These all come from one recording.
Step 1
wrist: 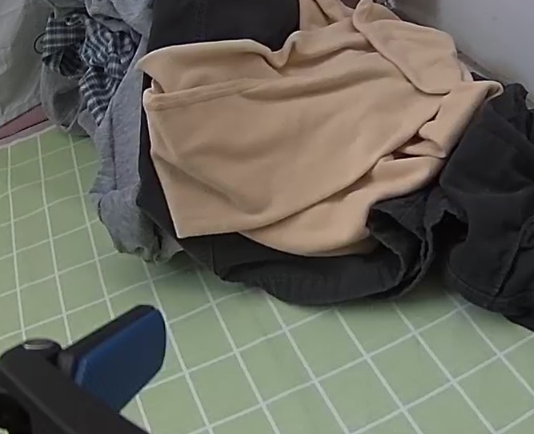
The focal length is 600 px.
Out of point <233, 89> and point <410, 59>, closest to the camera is point <233, 89>.
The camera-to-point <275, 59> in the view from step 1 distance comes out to 48 cm.
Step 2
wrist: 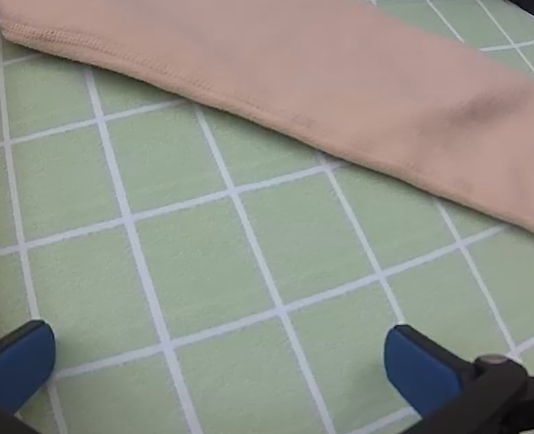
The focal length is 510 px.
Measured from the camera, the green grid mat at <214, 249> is 17 cm away.
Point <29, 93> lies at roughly 19 cm from the camera.
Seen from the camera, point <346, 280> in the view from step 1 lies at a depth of 41 cm.
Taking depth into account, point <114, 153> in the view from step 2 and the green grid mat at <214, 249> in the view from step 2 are 5 cm apart.
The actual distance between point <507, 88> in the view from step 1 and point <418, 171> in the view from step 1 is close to 9 cm.
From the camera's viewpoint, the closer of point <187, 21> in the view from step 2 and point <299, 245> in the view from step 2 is point <299, 245> in the view from step 2.
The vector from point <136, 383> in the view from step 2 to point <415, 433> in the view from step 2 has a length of 10 cm.
